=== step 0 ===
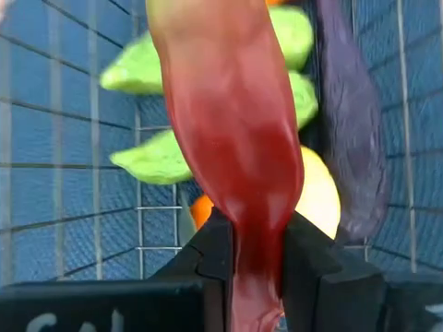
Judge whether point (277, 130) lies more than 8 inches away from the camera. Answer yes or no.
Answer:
no
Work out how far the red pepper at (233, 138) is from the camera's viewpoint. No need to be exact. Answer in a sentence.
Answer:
In camera coordinates, the red pepper at (233, 138) has a depth of 3 inches.
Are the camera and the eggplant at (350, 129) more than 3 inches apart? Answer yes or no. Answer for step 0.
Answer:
yes
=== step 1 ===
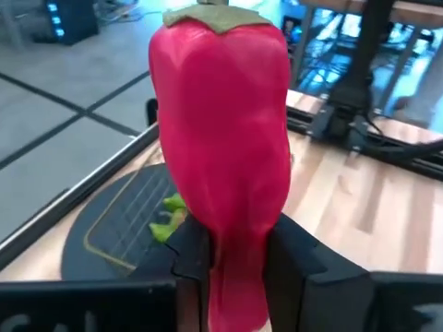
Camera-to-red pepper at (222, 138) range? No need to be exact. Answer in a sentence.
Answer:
The red pepper at (222, 138) is at a depth of 3 inches.
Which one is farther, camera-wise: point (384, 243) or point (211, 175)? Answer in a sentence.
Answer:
Ranking point (384, 243) and point (211, 175) by depth, the farther comes out as point (384, 243).
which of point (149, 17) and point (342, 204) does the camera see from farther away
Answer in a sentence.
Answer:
Of point (149, 17) and point (342, 204), the more remote from the camera is point (149, 17).
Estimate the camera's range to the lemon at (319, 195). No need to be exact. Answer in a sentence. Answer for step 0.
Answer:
The z-distance from the camera to the lemon at (319, 195) is 6 inches.
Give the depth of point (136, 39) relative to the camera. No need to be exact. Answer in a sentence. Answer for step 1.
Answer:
In camera coordinates, point (136, 39) has a depth of 131 inches.
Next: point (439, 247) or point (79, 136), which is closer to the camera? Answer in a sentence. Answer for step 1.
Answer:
Depth-wise, of point (439, 247) and point (79, 136), the nearer is point (439, 247).
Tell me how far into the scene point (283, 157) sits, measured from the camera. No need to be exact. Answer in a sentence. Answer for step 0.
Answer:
The photo places point (283, 157) at a depth of 3 inches.
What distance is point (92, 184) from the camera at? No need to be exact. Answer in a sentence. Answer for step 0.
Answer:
The estimated depth of point (92, 184) from the camera is 9 inches.
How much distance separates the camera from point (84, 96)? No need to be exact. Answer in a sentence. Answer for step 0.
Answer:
Relative to the camera, point (84, 96) sits at a depth of 9 inches.
